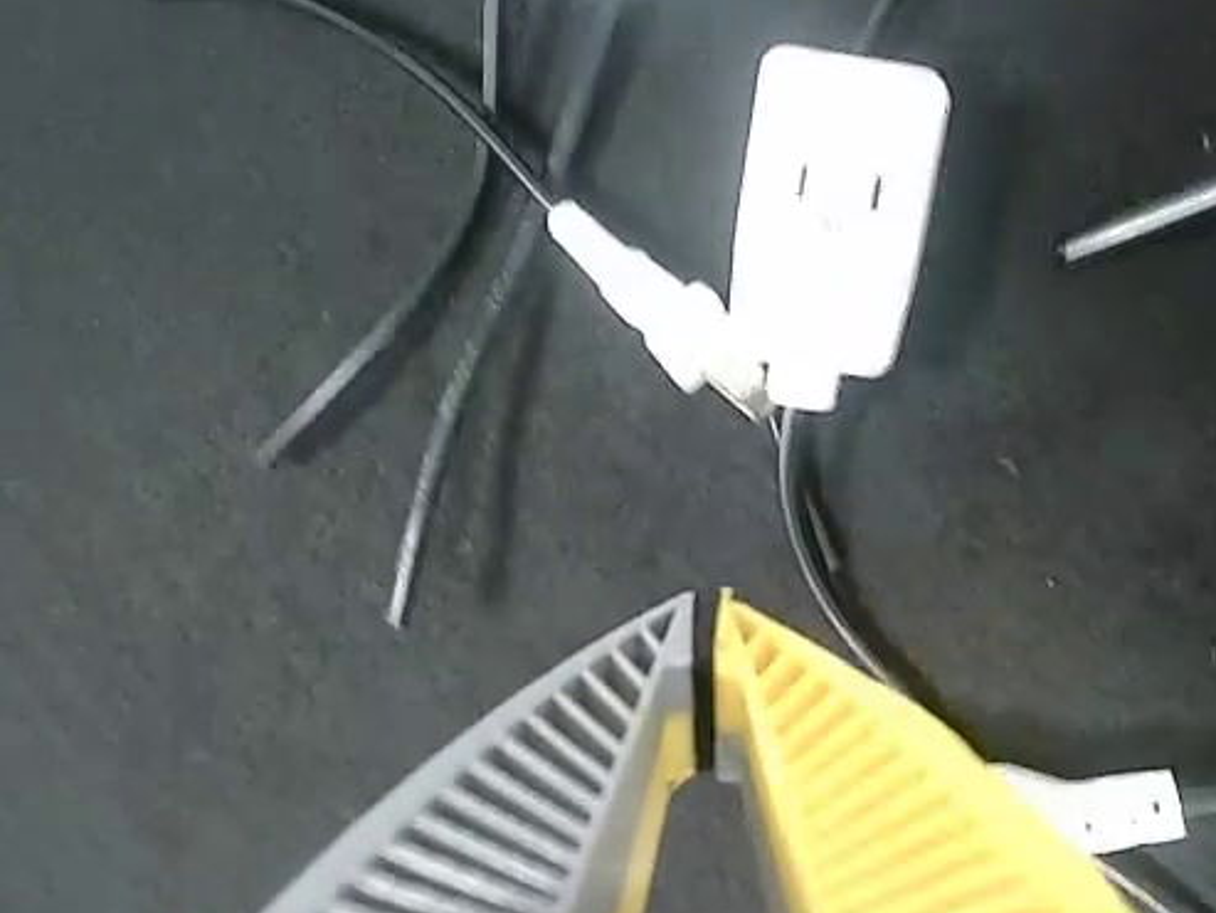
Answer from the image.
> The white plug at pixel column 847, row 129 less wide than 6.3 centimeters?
yes
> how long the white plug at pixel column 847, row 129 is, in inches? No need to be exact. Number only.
2
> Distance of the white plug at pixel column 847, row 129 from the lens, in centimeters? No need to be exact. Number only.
18
